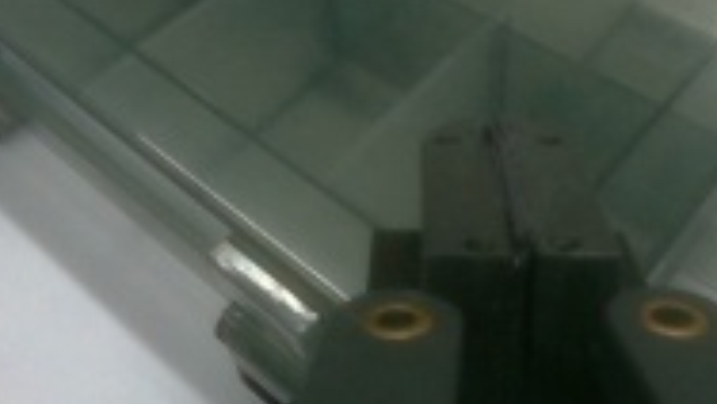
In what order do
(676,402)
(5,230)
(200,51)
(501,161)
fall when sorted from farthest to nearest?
(5,230), (200,51), (501,161), (676,402)

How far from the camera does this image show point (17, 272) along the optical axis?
0.18 meters

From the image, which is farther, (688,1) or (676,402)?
(688,1)

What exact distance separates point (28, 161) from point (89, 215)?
0.94 inches

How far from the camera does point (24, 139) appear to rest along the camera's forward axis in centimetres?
20.3

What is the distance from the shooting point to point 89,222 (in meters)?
0.19

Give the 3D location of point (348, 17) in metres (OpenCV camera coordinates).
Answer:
(-0.002, -0.042, 0.186)

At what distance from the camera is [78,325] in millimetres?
174

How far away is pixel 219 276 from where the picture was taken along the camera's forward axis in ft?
0.44

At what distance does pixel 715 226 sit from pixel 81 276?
0.13 m

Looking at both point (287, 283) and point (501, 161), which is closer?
point (501, 161)

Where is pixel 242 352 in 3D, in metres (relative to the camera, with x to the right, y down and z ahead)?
(-0.018, 0.023, 0.134)

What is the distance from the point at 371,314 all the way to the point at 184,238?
7.2 centimetres

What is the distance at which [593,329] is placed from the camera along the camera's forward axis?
0.07m

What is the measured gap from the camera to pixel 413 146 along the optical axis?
139mm

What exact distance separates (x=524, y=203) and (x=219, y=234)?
0.196 ft

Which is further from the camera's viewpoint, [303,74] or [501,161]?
[303,74]

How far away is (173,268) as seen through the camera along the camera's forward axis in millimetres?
179

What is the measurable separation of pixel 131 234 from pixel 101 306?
0.02m

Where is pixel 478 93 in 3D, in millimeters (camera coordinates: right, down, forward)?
(21, -19, 145)

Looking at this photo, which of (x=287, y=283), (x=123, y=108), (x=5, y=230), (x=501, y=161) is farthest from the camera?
(x=5, y=230)

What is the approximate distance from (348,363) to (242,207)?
0.07m

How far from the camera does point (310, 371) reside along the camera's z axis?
0.216ft
